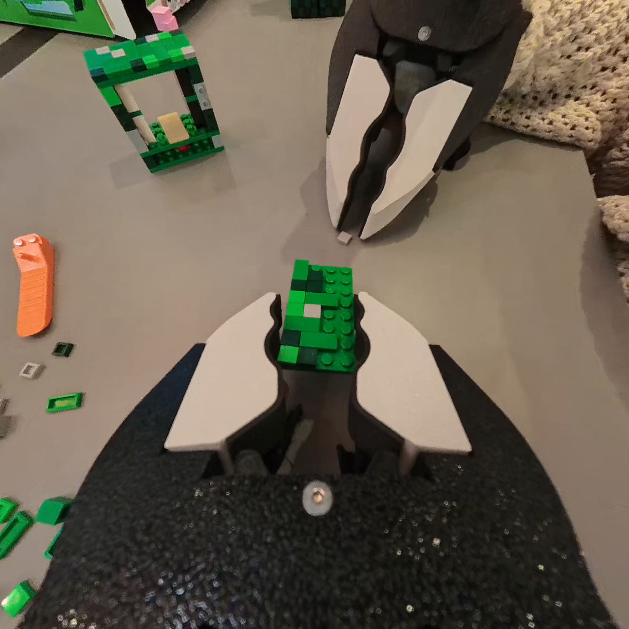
Q1. Depth-wise, the spot at [332, 310] or the spot at [223, 265]: which comes first?
A1. the spot at [332, 310]

Q2. Depth-wise, the spot at [185, 444] or the green studded plate located at [319, 327]: which comes first?
A2. the spot at [185, 444]

Q3. Depth-wise, the spot at [128, 221] or the spot at [318, 328]: which comes first?
A3. the spot at [318, 328]

Q4. Depth-wise, the spot at [262, 83] or the spot at [383, 488]: which comes first?
A4. the spot at [383, 488]

